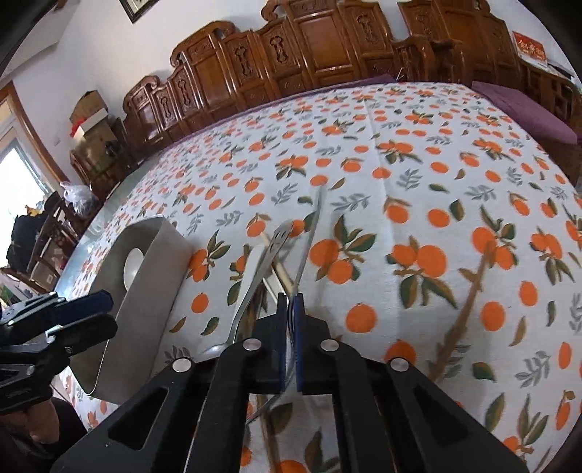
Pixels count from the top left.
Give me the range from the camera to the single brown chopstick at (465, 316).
10.8 centimeters.
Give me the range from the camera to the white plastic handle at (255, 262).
18.7 centimeters.
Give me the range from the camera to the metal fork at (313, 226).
20.4 centimeters.
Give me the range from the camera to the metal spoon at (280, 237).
20.3 centimeters.
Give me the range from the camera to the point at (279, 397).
12.1 centimeters.
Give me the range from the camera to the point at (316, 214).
21.2 centimeters.
